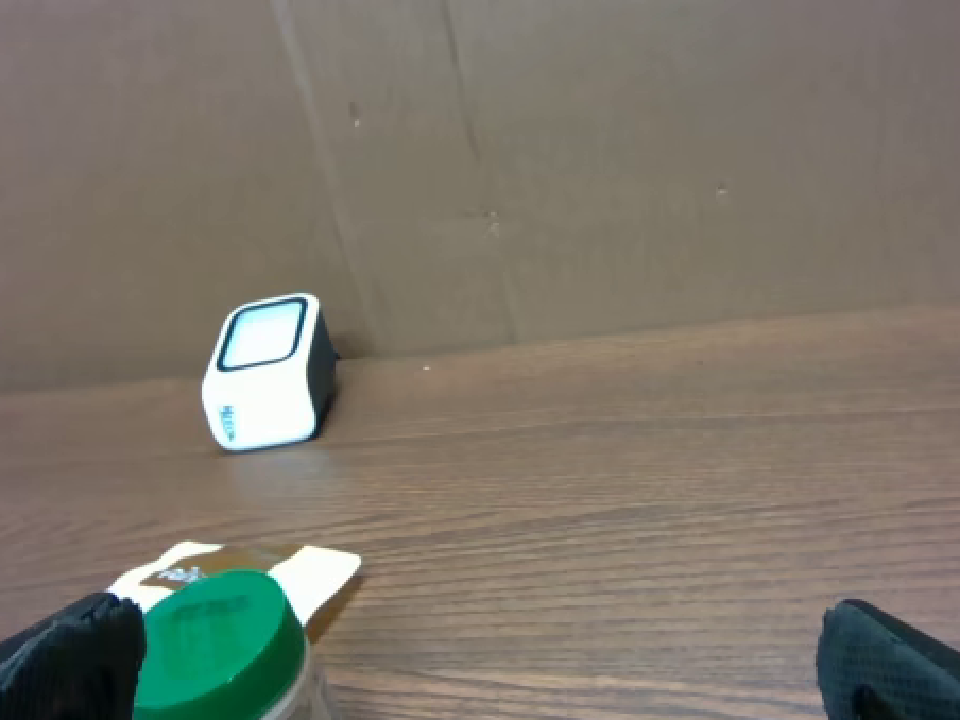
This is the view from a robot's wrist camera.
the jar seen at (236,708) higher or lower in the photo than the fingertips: lower
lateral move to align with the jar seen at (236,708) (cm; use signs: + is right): -8.9
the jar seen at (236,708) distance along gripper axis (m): 0.095
